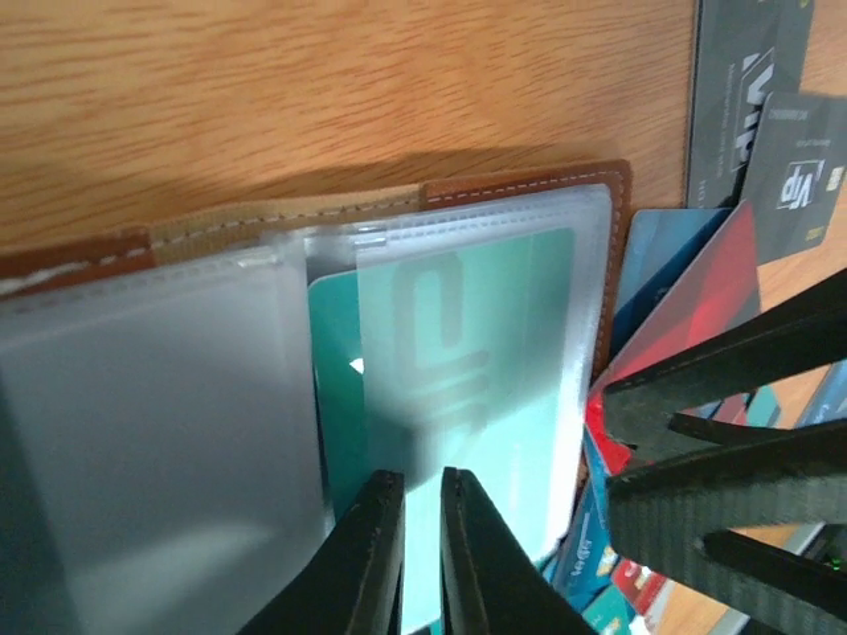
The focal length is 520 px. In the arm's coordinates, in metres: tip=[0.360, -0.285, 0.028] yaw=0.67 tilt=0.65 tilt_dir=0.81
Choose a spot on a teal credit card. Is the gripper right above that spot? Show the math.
Teal credit card: at (440, 363)
Going straight down, the gripper lands at: (414, 489)
Error right in the image ≈ 0.005 m
Error up in the image ≈ 0.025 m
Image right, in the arm's axes = (cos(yaw), sin(yaw)) = (cos(0.67), sin(0.67)) = (0.784, 0.621)
Image up, in the arm's axes = (-sin(yaw), cos(yaw)) = (-0.621, 0.784)
Move = error right × image right + error up × image up = 0.005 × (0.784, 0.621) + 0.025 × (-0.621, 0.784) = (-0.012, 0.023) m
New position = tip + move = (0.360, -0.285) + (-0.012, 0.023) = (0.348, -0.262) m
Length of the move = √((-0.012)² + 0.023²) = 0.026 m
Lined up (within 0.02 m)? 0.026 ≥ 0.02, so no
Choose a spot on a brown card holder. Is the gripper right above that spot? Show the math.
Brown card holder: at (207, 232)
Going straight down, the gripper lands at: (414, 489)
Error right in the image ≈ -0.027 m
Error up in the image ≈ 0.051 m
Image right, in the arm's axes = (cos(yaw), sin(yaw)) = (cos(0.67), sin(0.67)) = (0.784, 0.621)
Image up, in the arm's axes = (-sin(yaw), cos(yaw)) = (-0.621, 0.784)
Move = error right × image right + error up × image up = -0.027 × (0.784, 0.621) + 0.051 × (-0.621, 0.784) = (-0.053, 0.023) m
New position = tip + move = (0.360, -0.285) + (-0.053, 0.023) = (0.307, -0.262) m
Length of the move = √((-0.053)² + 0.023²) = 0.058 m
Lined up (within 0.02 m)? 0.058 ≥ 0.02, so no
